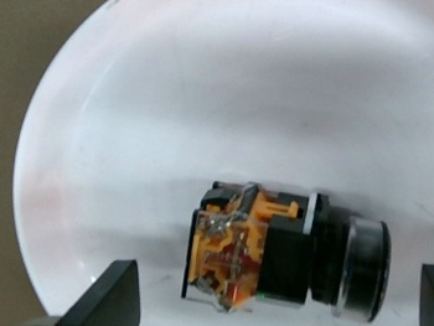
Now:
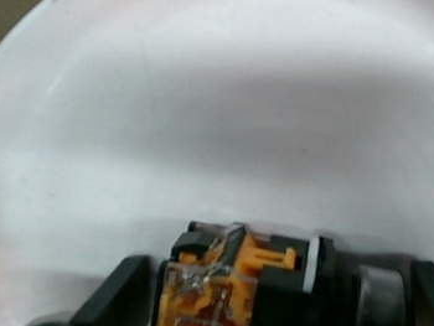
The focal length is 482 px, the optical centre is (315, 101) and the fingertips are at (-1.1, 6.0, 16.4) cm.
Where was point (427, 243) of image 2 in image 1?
[405, 199]
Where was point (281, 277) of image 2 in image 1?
[286, 223]
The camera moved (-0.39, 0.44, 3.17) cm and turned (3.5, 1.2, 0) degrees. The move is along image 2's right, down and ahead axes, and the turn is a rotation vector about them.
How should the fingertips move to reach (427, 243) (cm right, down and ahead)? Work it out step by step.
Same point in image 1: (405, 199)
Lens distortion: small
Corrected for the turn = (405, 199) rotated by (-3.5, -1.2, 0) degrees = (396, 230)
Shift in x = 396 - 427 = -31 px
Pixels from centre = 396 - 315 = 81 px
Depth = (focal length * move right - pixels from centre * move ahead) / shift = (482 * (-0.39) - 81 * 3.17) / (-31) = (-187.98 - 256.77) / (-31) = -444.75 / (-31) = 14.3 cm
Right of the camera = (x - centre x) * depth / focal length = (427 - 315) * 14.3 / 482 = 3.3 cm
Down from the camera = (y - centre y) * depth / focal length = (243 - 101) * 14.3 / 482 = 4.2 cm
Offset = (right, down, depth) - fingertips = (3.3, 4.2, 14.3) - (-1.1, 6.0, 16.4) = (4.4, -1.8, -2.1) cm
Between the fingers? no
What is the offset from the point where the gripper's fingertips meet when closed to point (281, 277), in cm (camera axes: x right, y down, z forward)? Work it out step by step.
Same point in image 1: (286, 223)
Lens distortion: small
Corrected for the turn = (286, 223) rotated by (-3.5, -1.2, 0) degrees = (275, 255)
Shift in y = 255 - 277 = -22 px
Pixels from centre = 255 - 101 = 154 px
Depth = (focal length * move down - pixels from centre * move ahead) / shift = (482 * 0.44 - 154 * 3.17) / (-22) = (212.08 - 488.18) / (-22) = -276.1 / (-22) = 12.6 cm
Right of the camera = (x - centre x) * depth / focal length = (281 - 315) * 12.6 / 482 = -0.9 cm
Down from the camera = (y - centre y) * depth / focal length = (277 - 101) * 12.6 / 482 = 4.6 cm
Offset = (right, down, depth) - fingertips = (-0.9, 4.6, 12.6) - (-1.1, 6.0, 16.4) = (0.2, -1.4, -3.8) cm
Between the fingers? no
